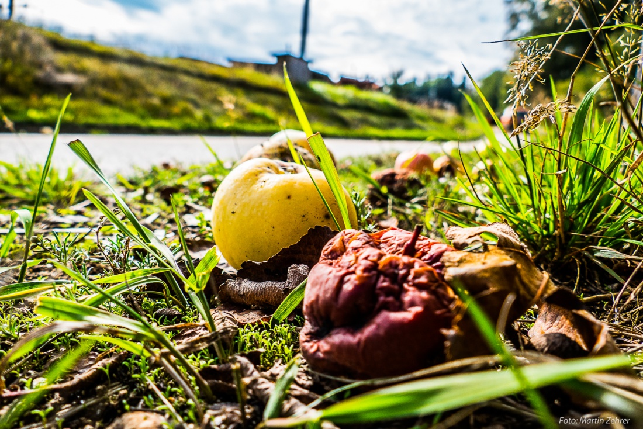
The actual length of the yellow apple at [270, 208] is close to seven centimetres.
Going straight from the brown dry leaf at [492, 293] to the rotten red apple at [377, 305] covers four centimetres.
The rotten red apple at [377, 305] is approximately six centimetres in width.
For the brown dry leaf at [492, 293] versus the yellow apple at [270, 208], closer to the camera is the brown dry leaf.
